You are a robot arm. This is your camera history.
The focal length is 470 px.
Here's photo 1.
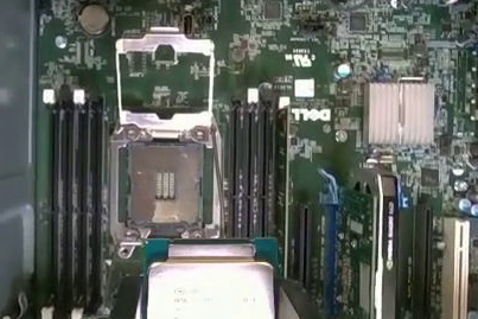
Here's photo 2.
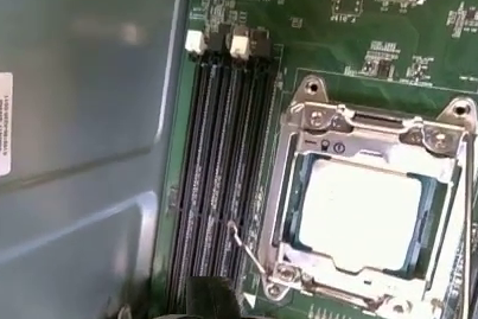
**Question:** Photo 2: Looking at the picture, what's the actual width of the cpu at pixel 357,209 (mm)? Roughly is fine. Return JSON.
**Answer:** {"answer_mm": 43}

